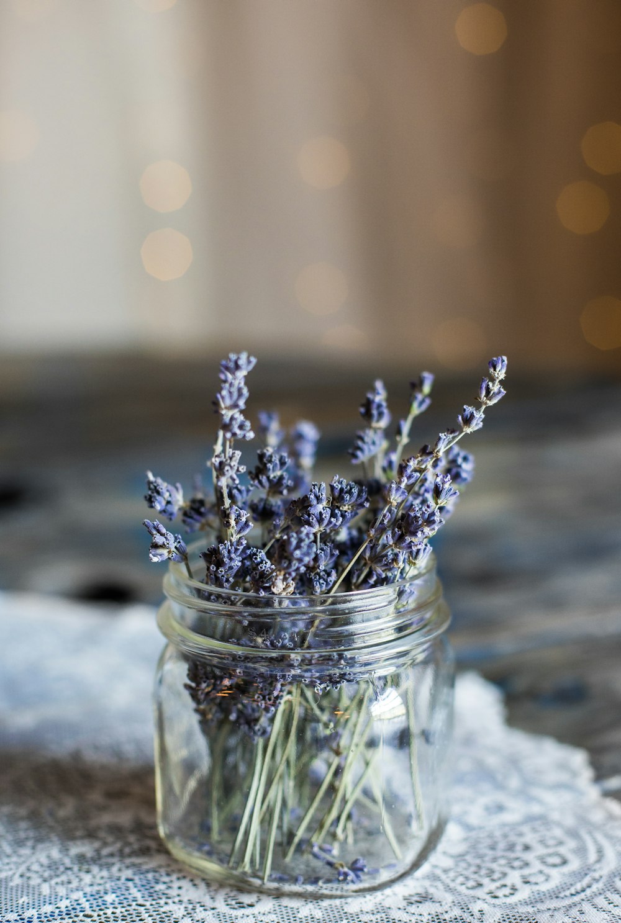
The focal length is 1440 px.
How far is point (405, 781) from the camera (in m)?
0.40
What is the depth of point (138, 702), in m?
0.52
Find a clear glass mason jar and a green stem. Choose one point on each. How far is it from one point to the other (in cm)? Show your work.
Clear glass mason jar: at (302, 733), depth: about 38.9 cm
Green stem: at (262, 786), depth: about 39.2 cm
Difference across the image: about 1.8 cm
Depth difference = 39.2 - 38.9 = 0.3 cm
Straight-line distance = sqrt(difference across the image^2 + depth difference^2) = sqrt(1.8^2 + 0.3^2) = 1.8 cm
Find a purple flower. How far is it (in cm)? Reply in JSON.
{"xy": [234, 395], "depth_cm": 37.7}
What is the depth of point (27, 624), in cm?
58.5
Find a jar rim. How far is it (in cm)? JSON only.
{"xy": [292, 596], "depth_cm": 37.5}
